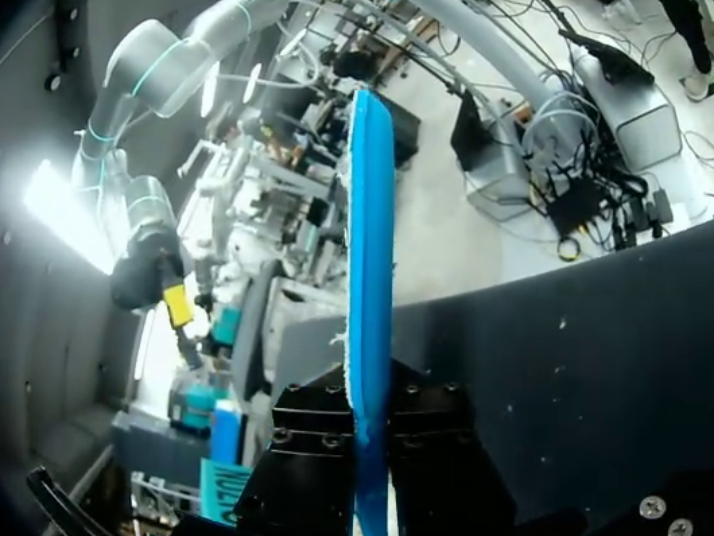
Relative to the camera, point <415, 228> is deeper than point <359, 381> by 1.6 m.
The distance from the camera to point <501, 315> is 0.2 m.
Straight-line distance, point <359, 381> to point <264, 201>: 4.3 m.
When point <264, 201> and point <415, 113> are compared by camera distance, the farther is point <264, 201>.
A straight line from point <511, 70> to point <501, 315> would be 0.8 m long.
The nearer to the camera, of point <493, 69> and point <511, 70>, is point <511, 70>.
